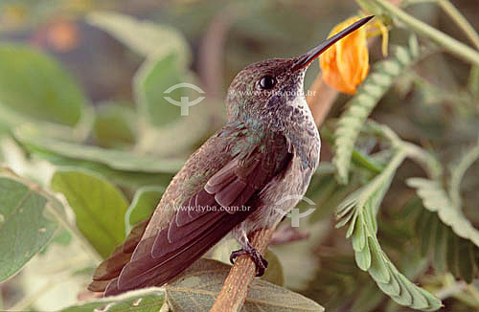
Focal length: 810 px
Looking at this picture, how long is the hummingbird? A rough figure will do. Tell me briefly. In the real world, the longest dimension of the hummingbird is about 8 cm.
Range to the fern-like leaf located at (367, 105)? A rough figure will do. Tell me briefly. The camera is separated from the fern-like leaf located at (367, 105) by 20 cm.
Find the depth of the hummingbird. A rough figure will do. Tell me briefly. The range from the camera to the hummingbird is 17 cm.
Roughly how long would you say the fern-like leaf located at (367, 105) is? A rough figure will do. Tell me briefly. The maximum extent of the fern-like leaf located at (367, 105) is roughly 4 cm.
